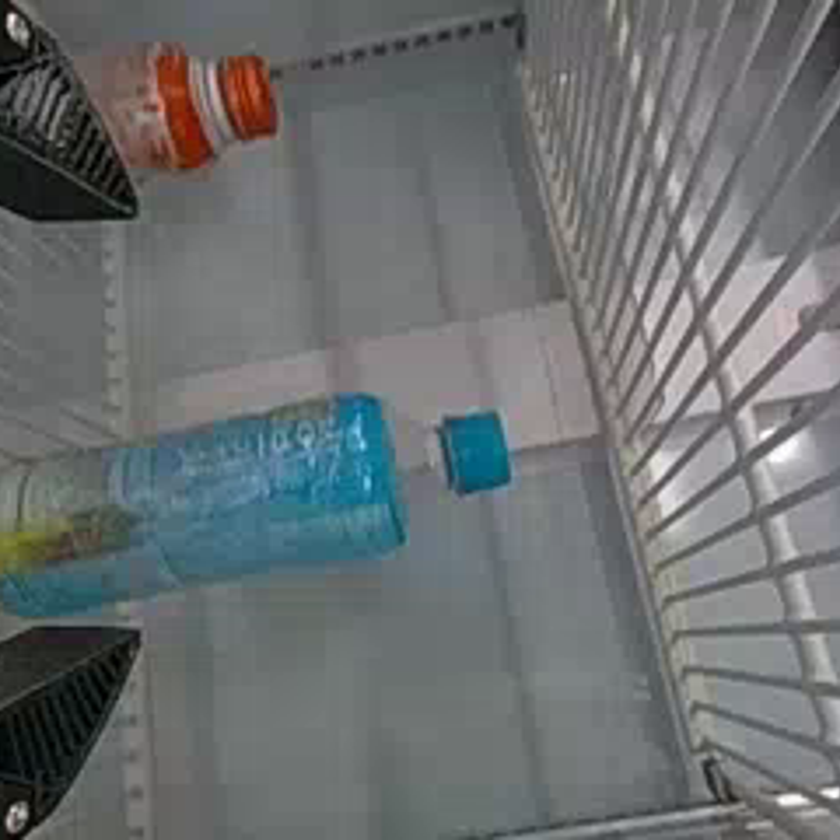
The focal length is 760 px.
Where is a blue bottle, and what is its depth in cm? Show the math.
Location: (250, 498)
Edges: (222, 420), (251, 575)
Size in pixels = √((251 − 222)² + (575 − 420)²) = 158 px
Real size ≈ 6.0 cm
Distance from the camera = focal length × real size / size in pixels = 760 × 6.0 / 158 = 28.9 cm
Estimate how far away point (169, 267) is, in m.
0.497
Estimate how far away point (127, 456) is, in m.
0.291
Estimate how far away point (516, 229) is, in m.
0.482
